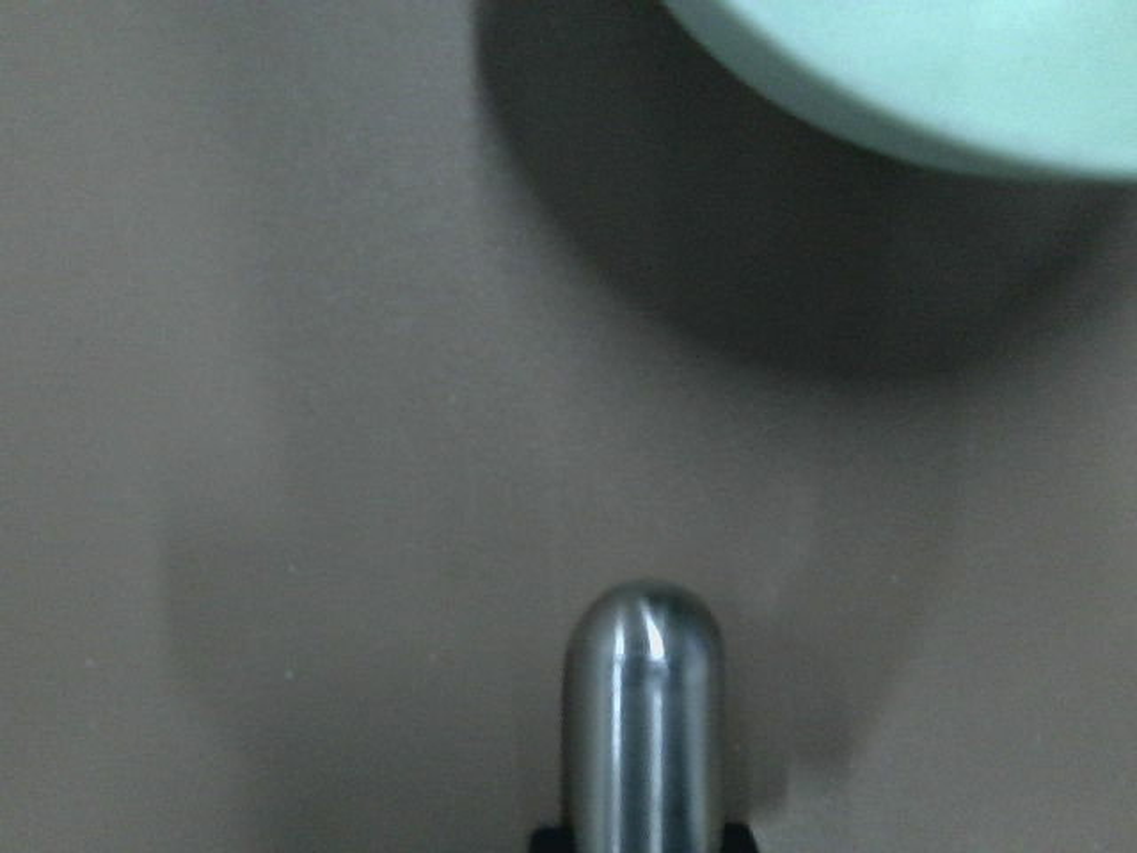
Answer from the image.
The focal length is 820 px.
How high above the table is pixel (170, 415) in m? approximately 0.000 metres
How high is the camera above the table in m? approximately 0.142 metres
